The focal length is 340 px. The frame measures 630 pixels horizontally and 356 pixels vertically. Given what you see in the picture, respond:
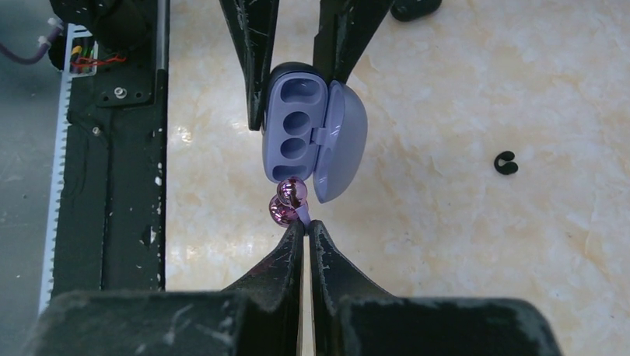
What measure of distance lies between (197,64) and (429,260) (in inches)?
14.22

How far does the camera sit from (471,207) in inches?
14.43

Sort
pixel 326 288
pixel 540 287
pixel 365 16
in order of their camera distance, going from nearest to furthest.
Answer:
pixel 326 288 → pixel 365 16 → pixel 540 287

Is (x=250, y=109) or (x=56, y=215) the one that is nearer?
(x=250, y=109)

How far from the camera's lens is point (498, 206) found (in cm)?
36.6

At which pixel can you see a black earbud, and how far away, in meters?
[505, 162], 0.375 meters

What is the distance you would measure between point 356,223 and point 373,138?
10.1 cm

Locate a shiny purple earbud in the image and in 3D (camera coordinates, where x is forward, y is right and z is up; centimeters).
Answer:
(288, 200), at (13.7, -1.1, -0.9)

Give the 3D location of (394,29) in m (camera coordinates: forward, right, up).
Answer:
(0.426, 0.101, 0.188)

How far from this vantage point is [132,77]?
41.1 cm

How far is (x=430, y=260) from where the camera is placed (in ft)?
1.162

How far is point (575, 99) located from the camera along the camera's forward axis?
394 mm

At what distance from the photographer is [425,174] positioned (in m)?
0.378

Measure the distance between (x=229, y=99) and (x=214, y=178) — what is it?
3.90 inches

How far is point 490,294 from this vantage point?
34.3cm

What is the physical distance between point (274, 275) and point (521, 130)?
1.309 ft

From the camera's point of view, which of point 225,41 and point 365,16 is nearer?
point 365,16

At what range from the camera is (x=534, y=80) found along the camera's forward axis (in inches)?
15.83

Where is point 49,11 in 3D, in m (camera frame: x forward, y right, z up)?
(0.450, -0.355, 0.223)
